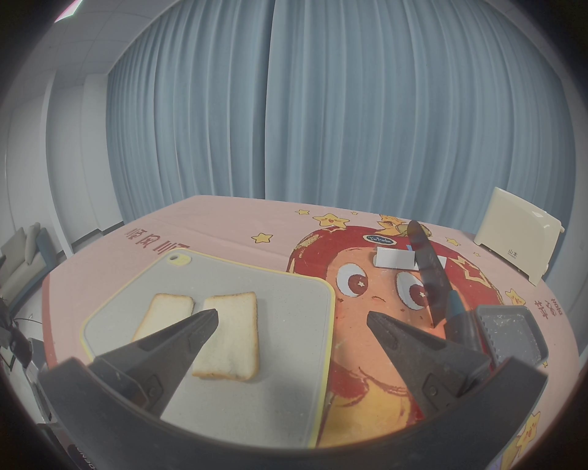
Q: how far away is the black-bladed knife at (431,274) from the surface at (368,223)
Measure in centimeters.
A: 23.1
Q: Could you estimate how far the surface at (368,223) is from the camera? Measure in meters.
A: 0.351
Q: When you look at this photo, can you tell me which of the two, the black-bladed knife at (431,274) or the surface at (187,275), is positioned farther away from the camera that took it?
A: surface at (187,275)
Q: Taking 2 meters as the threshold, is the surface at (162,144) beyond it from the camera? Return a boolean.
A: false
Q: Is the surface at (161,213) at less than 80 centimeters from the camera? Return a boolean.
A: true
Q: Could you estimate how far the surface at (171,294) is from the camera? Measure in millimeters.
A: 141
